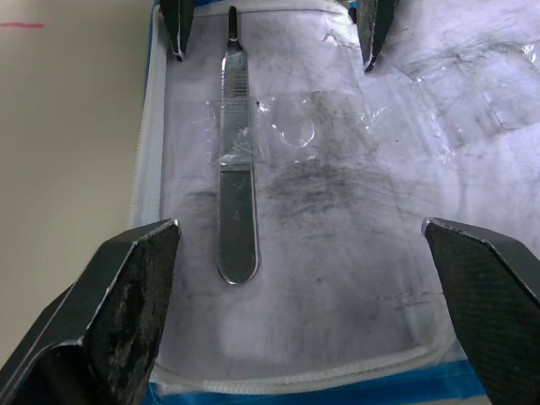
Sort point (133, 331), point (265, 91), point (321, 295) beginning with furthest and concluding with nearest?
point (265, 91) > point (321, 295) > point (133, 331)

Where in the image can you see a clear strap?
(233, 145)

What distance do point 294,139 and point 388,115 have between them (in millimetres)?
35

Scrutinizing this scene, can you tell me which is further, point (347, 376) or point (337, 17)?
point (337, 17)

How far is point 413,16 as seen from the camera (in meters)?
0.150

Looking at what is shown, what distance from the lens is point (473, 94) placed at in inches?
5.05

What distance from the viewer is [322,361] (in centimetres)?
8.6

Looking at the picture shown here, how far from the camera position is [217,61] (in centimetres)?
13.9

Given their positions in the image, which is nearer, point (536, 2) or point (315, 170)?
point (315, 170)

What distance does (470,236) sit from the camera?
7.8cm

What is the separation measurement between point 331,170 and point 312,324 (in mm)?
47

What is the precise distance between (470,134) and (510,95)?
0.077 ft

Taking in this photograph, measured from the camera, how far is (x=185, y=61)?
13.9 cm

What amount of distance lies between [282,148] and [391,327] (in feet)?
0.199

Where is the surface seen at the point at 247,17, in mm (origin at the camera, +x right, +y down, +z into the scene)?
(-9, -75, 149)

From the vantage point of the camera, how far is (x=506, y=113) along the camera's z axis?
4.84 inches

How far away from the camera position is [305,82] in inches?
5.23

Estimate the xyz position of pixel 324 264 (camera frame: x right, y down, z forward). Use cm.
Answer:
(1.4, 1.7, 9.8)
